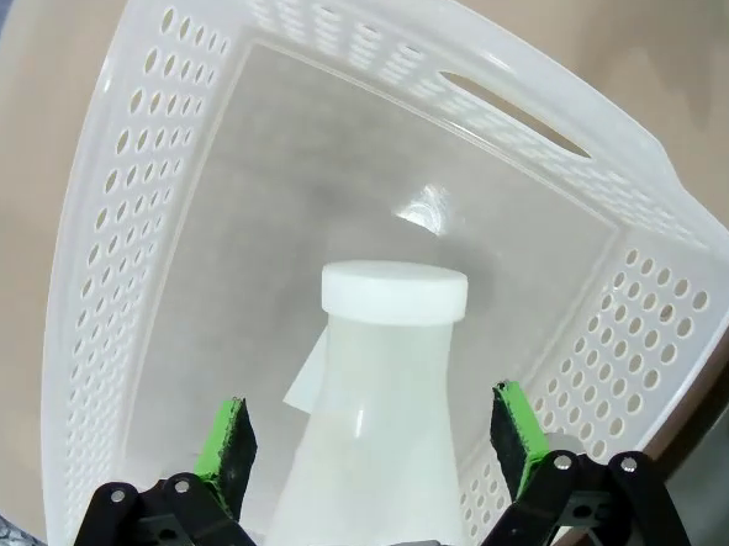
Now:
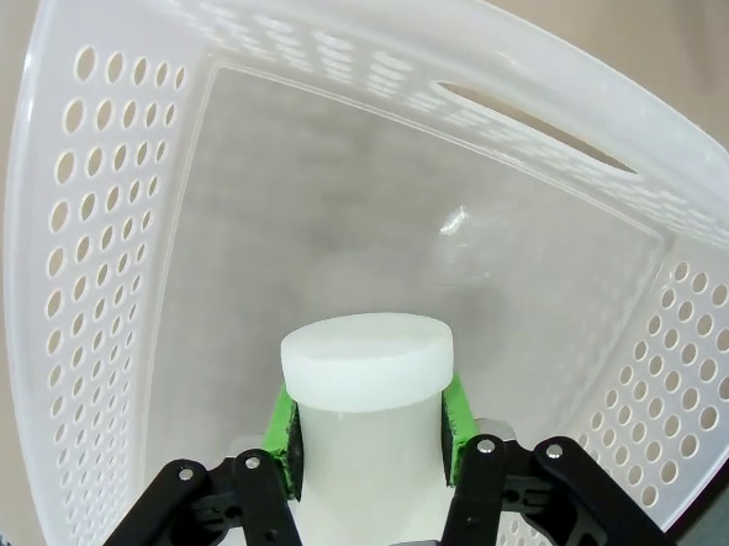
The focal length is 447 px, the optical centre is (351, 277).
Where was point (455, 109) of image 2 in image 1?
[450, 95]
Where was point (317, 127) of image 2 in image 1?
[332, 104]
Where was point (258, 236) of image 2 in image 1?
[271, 191]
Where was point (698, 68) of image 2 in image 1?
[660, 87]
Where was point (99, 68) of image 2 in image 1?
[174, 26]
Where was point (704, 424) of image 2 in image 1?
[647, 384]
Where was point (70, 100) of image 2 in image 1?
[152, 47]
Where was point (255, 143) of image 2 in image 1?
[278, 111]
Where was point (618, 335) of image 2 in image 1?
[574, 311]
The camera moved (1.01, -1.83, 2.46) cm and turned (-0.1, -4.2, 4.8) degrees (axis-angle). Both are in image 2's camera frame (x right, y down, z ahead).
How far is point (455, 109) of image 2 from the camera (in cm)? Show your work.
Same point in image 1: (450, 95)
Lens distortion: too large to triangulate
Depth ≈ 10.2 cm
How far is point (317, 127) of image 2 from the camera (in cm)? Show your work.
Same point in image 1: (332, 104)
Lens distortion: too large to triangulate
Depth ≈ 13.8 cm
